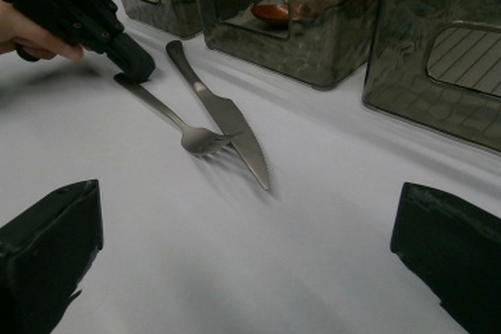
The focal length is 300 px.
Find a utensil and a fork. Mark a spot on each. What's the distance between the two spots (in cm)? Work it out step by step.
Utensil: pixel (223, 109), depth: about 22.3 cm
Fork: pixel (202, 142), depth: about 20.5 cm
Difference across the image: about 3.0 cm
Depth difference = 22.3 - 20.5 = 1.8 cm
Total distance = sqrt(difference across the image^2 + depth difference^2) = sqrt(3.0^2 + 1.8^2) = 3.5 cm
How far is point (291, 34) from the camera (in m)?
0.214
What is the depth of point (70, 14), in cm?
24.2
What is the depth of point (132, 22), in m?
0.405
